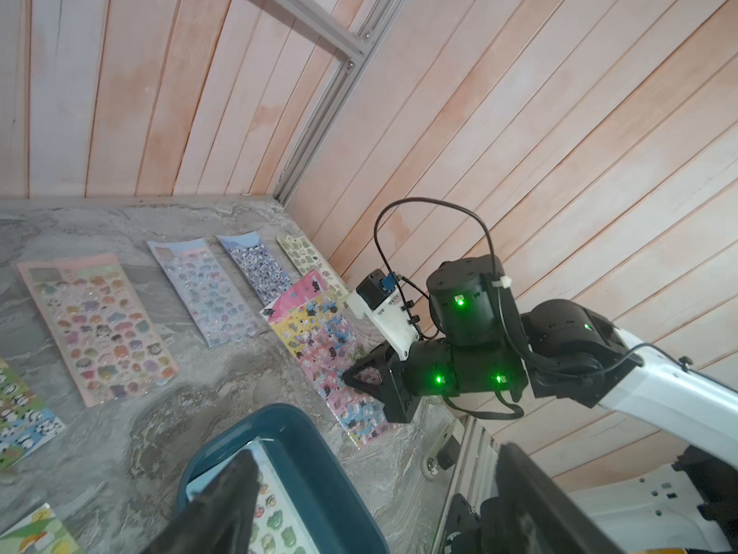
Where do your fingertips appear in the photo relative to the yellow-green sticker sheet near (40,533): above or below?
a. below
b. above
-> b
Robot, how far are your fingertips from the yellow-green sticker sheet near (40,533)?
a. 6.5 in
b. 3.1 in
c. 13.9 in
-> c
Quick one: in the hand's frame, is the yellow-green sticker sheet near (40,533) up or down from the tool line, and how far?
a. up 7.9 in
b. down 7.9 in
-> b
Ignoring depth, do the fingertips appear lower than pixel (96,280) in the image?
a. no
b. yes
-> b
